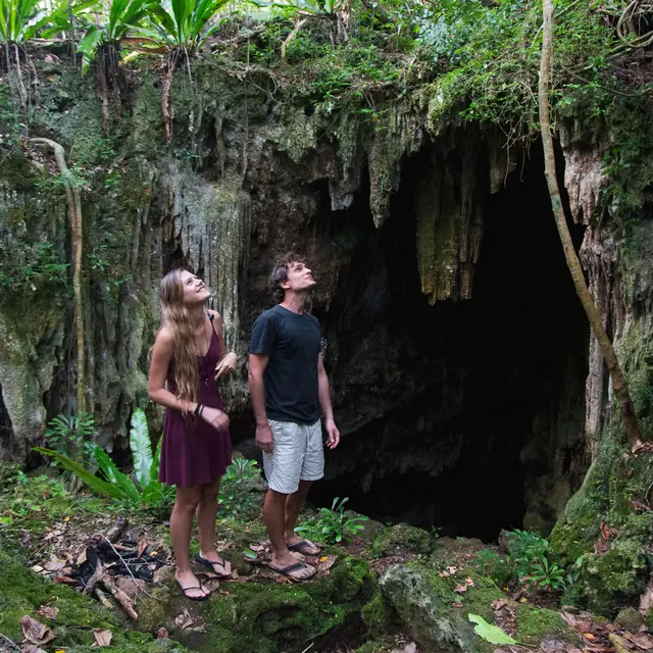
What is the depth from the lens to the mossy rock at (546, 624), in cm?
285.9
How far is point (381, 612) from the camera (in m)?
2.99
